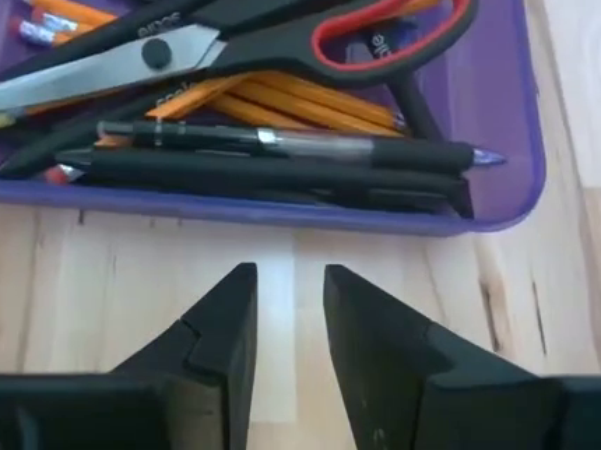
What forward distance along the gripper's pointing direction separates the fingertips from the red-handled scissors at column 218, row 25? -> 0.076 metres
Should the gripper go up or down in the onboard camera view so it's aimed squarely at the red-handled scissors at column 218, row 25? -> Up
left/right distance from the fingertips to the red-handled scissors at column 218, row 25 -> 0.022 metres to the left
